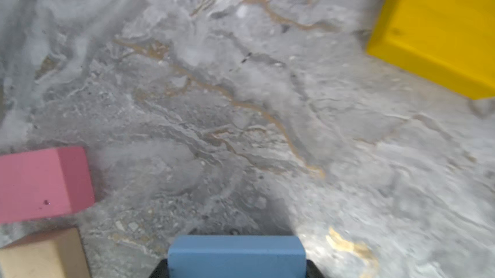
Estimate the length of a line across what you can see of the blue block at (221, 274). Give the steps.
Real span ~ 5.8 cm
Edge pixels: (169, 274), (305, 276)
Span in pixels = sqrt((305 - 169)**2 + (276 - 274)**2) = 136 px
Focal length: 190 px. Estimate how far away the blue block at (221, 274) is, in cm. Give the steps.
Depth = focal length * real span / span in pixels = 190 * 5.8 / 136 = 8.1 cm
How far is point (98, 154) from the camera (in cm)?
10.0
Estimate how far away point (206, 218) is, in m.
0.103
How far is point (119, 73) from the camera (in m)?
0.095
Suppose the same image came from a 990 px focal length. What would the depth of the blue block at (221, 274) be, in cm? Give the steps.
Depth = focal length * real span / span in pixels = 990 * 5.8 / 136 = 42.2 cm
